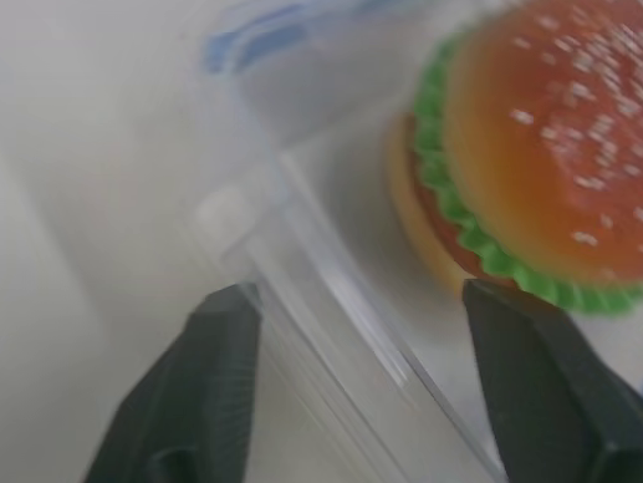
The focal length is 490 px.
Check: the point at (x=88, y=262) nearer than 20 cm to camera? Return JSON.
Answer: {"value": true}
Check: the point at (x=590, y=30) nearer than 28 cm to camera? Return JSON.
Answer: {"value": true}
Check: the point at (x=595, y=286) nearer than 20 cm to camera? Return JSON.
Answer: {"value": true}
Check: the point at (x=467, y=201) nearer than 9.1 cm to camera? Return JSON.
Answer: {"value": false}
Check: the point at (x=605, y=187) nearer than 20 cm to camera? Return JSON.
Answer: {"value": true}
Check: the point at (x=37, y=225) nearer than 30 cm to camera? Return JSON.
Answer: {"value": true}
